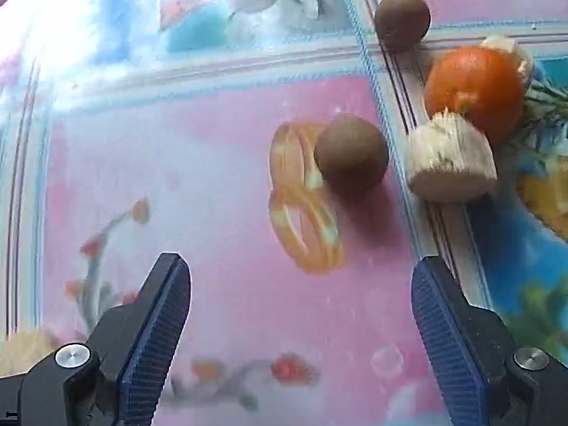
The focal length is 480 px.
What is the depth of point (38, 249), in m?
0.148
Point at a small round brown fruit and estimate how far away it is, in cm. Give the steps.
Position in the image: (349, 152)
Edges: (324, 128), (378, 182)
Apparent size = √((378 − 324)² + (182 − 128)²) = 76 px
Physical size ≈ 2.4 cm
Depth = focal length × physical size ÷ apparent size = 480 × 2.4 ÷ 76 = 15.2 cm
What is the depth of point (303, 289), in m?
0.143
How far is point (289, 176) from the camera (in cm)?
16.1
